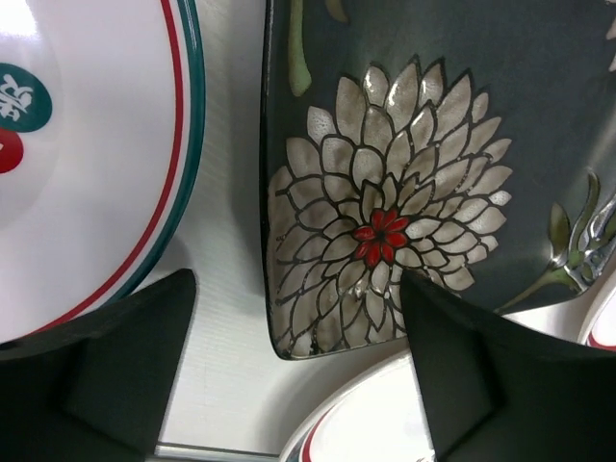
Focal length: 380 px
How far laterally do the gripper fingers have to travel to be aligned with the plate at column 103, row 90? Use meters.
From here, 0.054 m left.

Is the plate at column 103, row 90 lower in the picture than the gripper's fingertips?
No.

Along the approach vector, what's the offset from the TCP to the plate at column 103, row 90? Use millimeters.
The plate at column 103, row 90 is 19 mm ahead.

